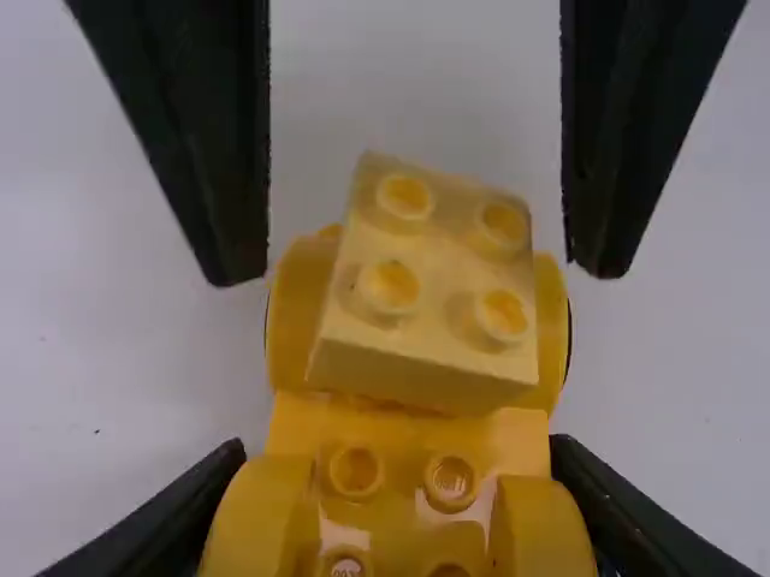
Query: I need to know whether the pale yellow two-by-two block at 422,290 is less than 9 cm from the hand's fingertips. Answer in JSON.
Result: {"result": true}
